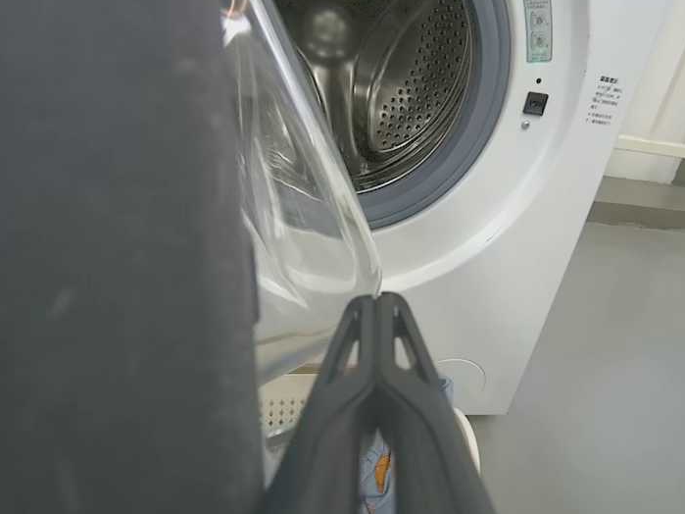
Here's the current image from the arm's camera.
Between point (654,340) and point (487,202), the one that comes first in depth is point (487,202).
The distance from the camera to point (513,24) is 39.3cm.
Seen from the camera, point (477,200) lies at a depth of 48.8cm.
